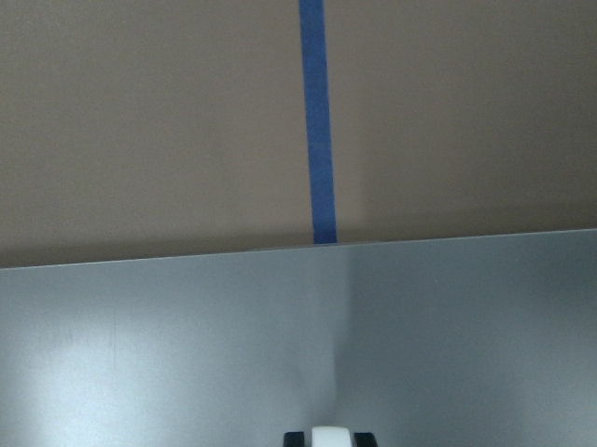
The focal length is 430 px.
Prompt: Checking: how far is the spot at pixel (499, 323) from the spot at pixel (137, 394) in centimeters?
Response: Around 15.9cm, point to point.

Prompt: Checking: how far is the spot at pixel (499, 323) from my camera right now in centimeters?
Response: Maybe 18.3cm.

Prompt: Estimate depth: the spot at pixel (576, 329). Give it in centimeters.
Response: It's 18.3cm away.

